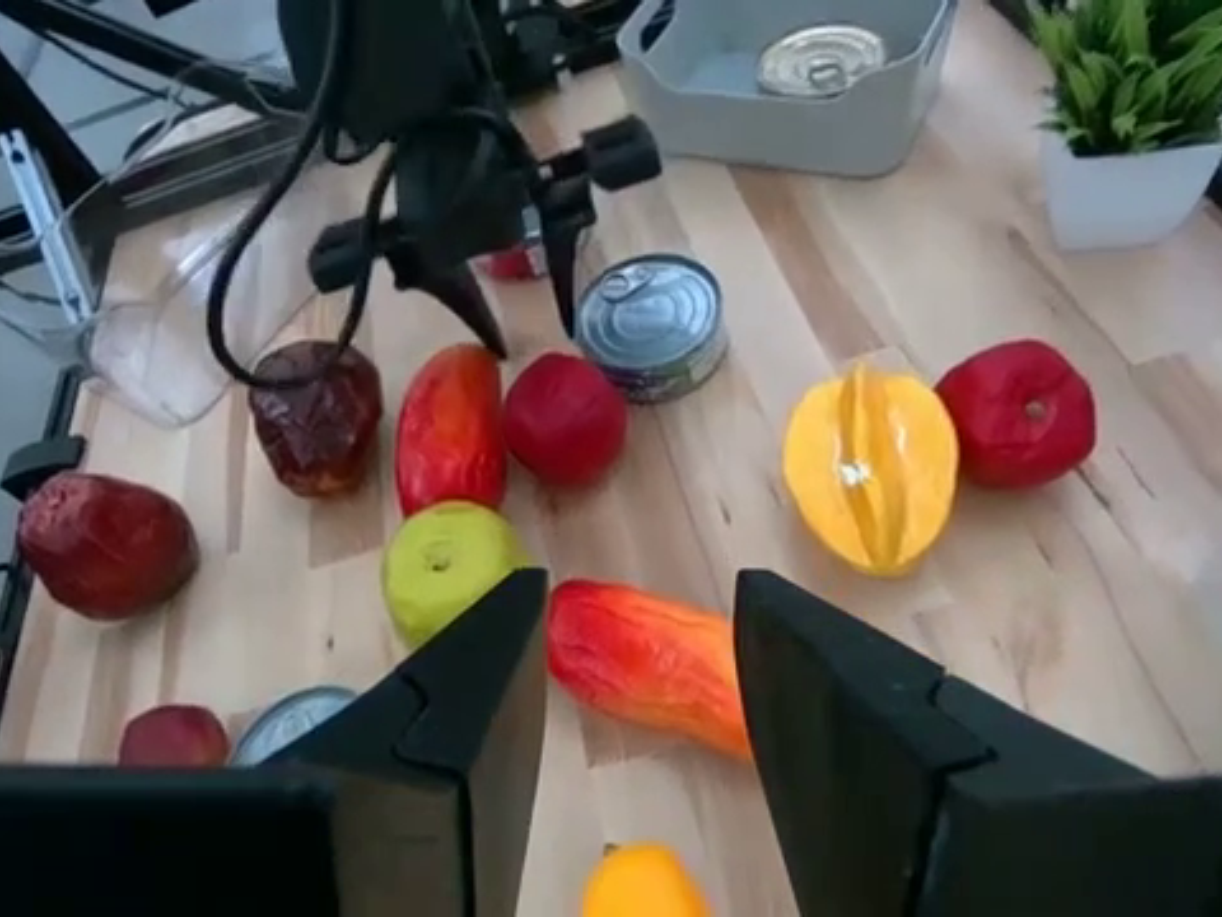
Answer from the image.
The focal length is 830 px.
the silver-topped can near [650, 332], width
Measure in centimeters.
8.1 centimeters
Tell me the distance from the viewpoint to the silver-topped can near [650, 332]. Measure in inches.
18.0 inches
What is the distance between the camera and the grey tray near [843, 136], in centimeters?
50.9 centimeters
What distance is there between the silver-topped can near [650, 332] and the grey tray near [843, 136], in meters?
0.187 meters
